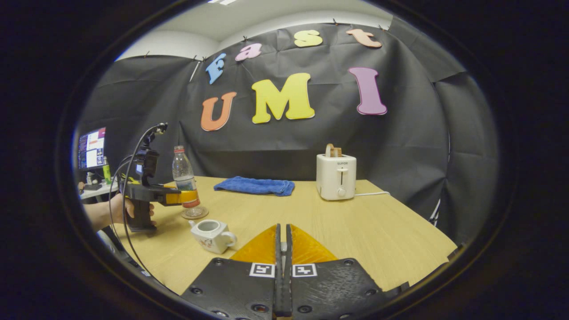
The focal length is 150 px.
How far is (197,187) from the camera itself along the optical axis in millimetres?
637

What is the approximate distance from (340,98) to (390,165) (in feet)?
1.41

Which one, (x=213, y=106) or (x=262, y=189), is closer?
(x=262, y=189)

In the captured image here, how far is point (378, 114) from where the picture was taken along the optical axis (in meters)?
0.51

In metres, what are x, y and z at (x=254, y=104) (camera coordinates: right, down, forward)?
(-0.182, -0.396, 0.742)

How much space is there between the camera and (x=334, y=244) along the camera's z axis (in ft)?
0.73

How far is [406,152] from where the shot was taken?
483 millimetres

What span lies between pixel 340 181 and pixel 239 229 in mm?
335

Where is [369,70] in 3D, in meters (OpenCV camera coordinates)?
(0.418, -0.537, 0.461)

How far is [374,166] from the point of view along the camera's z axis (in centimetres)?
57.9

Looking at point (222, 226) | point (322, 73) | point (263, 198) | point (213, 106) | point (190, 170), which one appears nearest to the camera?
point (222, 226)

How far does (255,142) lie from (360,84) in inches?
25.30

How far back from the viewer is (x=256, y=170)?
30.57 inches

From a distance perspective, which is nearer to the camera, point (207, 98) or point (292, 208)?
point (292, 208)

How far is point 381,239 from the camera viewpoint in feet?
0.65

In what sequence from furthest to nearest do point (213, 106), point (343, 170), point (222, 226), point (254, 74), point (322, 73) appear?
point (213, 106) → point (254, 74) → point (322, 73) → point (343, 170) → point (222, 226)

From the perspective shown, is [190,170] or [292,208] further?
[292,208]

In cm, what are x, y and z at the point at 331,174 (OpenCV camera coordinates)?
(14.3, 3.5, 43.3)

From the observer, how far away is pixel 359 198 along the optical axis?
17.27 inches

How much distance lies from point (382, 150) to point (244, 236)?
657mm

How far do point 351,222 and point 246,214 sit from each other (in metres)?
0.29

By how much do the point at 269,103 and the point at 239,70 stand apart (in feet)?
1.55

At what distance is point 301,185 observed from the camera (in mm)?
663
